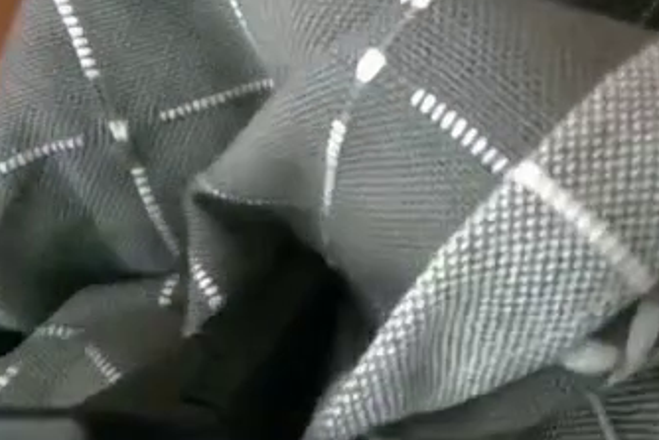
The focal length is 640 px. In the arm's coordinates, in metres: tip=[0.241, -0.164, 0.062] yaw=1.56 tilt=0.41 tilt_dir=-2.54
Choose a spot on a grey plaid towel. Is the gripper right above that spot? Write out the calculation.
Grey plaid towel: pixel (527, 166)
Spot straight below the gripper: (433, 283)
Error right in the image ≈ 0.017 m
Error up in the image ≈ 0.020 m
Image right, in the arm's axes = (cos(yaw), sin(yaw)) = (cos(1.56), sin(1.56)) = (0.011, 1.000)
Image up, in the arm's axes = (-sin(yaw), cos(yaw)) = (-1.000, 0.011)
Move = error right × image right + error up × image up = 0.017 × (0.011, 1.000) + 0.020 × (-1.000, 0.011) = (-0.020, 0.017) m
Goal = tip + move = (0.241, -0.164) + (-0.020, 0.017) = (0.221, -0.147) m
Distance to move = √((-0.020)² + 0.017²) = 0.026 m
Lined up (within 0.02 m)? 0.026 ≥ 0.02, so no
